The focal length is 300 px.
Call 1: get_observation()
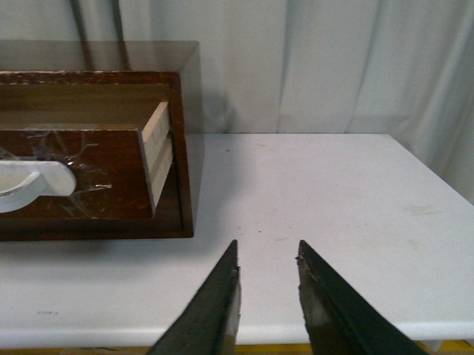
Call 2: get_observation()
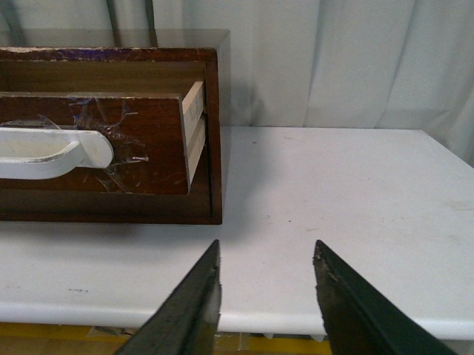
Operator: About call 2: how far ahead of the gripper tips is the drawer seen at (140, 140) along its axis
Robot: 12.0 centimeters.
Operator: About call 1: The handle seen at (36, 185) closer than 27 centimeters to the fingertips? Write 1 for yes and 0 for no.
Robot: 1
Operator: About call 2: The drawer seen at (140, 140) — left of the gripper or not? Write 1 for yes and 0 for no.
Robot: 1
